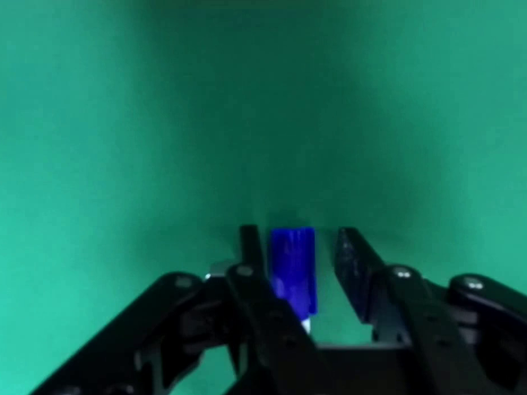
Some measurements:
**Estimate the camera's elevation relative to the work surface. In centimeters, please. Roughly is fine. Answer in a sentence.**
The camera is at 17 centimeters.

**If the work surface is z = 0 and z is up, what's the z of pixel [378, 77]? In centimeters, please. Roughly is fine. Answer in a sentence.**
It's 0 centimeters up.

